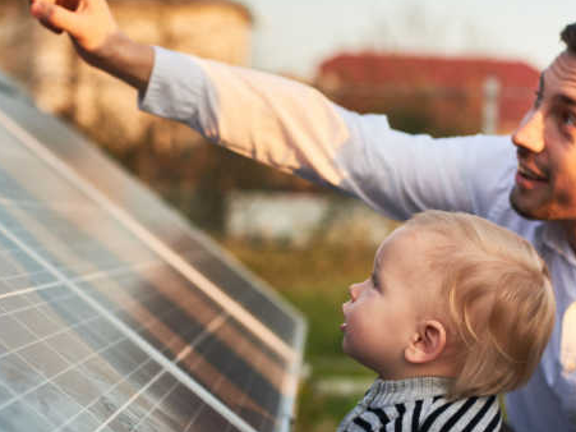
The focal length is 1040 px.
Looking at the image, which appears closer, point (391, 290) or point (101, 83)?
point (391, 290)

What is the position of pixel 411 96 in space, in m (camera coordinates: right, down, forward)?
(1.67, -1.61, 13.96)

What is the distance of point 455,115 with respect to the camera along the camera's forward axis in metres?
14.0

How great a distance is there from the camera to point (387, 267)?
7.70 feet

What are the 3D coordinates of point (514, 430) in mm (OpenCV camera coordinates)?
(833, 789, 3770)

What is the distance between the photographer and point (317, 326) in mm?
8857

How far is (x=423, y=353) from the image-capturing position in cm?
225

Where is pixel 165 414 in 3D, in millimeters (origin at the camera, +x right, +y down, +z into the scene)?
(-229, 372, 1958)

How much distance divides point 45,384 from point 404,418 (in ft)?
2.65

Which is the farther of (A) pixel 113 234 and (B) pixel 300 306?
(B) pixel 300 306

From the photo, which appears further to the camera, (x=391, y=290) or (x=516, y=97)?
(x=516, y=97)

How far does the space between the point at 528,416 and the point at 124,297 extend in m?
1.74

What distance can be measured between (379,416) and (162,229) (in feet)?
7.47

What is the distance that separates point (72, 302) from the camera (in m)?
2.20

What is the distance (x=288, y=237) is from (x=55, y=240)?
1100 cm

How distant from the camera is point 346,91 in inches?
547

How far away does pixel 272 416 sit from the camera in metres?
2.77

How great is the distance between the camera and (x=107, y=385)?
1.86 m

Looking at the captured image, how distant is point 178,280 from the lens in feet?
11.0

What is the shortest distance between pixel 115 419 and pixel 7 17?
12.2 metres

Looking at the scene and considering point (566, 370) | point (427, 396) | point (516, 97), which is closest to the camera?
point (427, 396)

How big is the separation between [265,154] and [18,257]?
1578mm

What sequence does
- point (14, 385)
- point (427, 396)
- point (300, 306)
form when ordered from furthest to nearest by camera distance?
point (300, 306)
point (427, 396)
point (14, 385)
